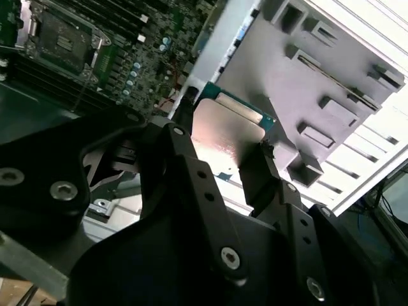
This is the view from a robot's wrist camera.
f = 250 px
For point [108, 115] versus the chip seen at [227, 127], the deeper object is the chip seen at [227, 127].
The camera is separated from point [249, 235] by 81 millimeters.
From the viewpoint of this photo, point [304, 46] is 321 millimeters away.
Along the camera's viewing axis, point [92, 121] is 93 millimeters out.
When point [171, 133] and point [357, 91] are compared by camera distance, the farther is point [357, 91].
From the lens, point [357, 60] is about 327 millimeters away.
